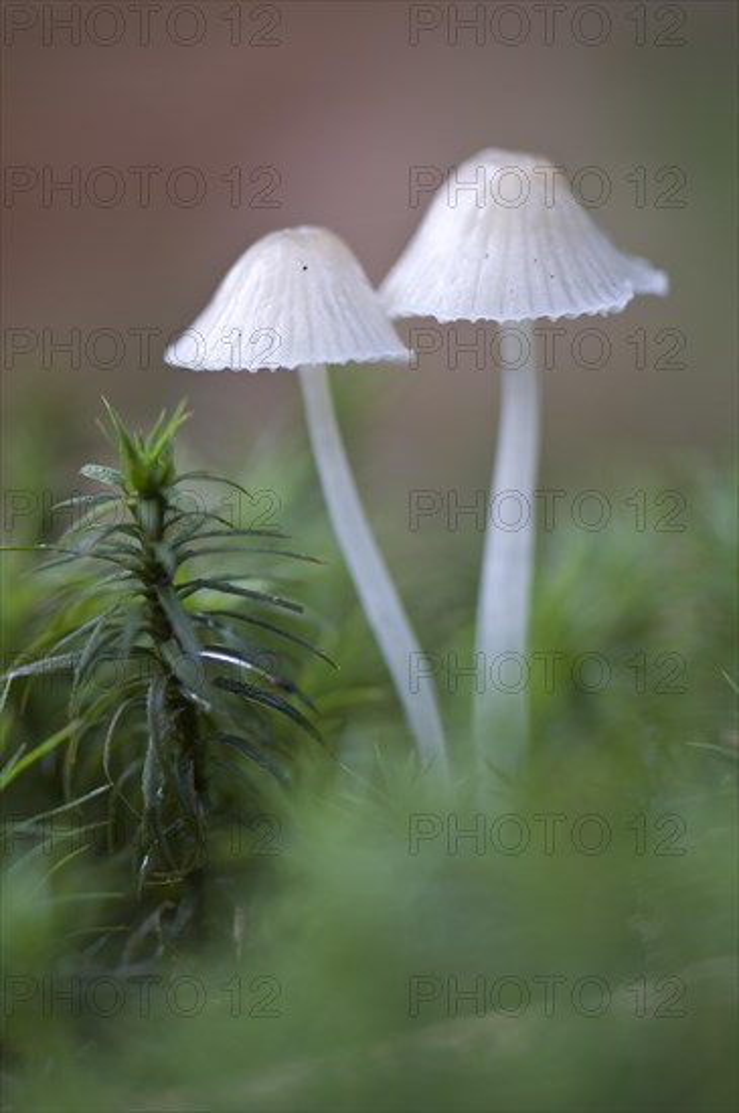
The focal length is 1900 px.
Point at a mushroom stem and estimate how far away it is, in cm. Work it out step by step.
Position in the image: (507, 573)
Edges: (499, 776), (527, 326)
Size in the image = sqrt((527 - 499)**2 + (776 - 326)**2) = 451 px
Actual size ~ 3.8 cm
Depth = focal length * actual size / size in the image = 1900 * 3.8 / 451 = 16.0 cm
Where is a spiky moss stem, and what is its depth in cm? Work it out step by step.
Position in the image: (173, 711)
Edges: (148, 496), (201, 933)
Size in the image = sqrt((201 - 148)**2 + (933 - 496)**2) = 440 px
Actual size ~ 3.1 cm
Depth = focal length * actual size / size in the image = 1900 * 3.1 / 440 = 13.4 cm
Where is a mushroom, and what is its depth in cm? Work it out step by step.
Position in the image: (509, 278)
Edges: (503, 776), (515, 156)
Size in the image = sqrt((515 - 503)**2 + (776 - 156)**2) = 620 px
Actual size ~ 4.9 cm
Depth = focal length * actual size / size in the image = 1900 * 4.9 / 620 = 15.0 cm
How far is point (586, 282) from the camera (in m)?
0.150
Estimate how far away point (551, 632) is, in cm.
16.5
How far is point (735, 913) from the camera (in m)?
0.113
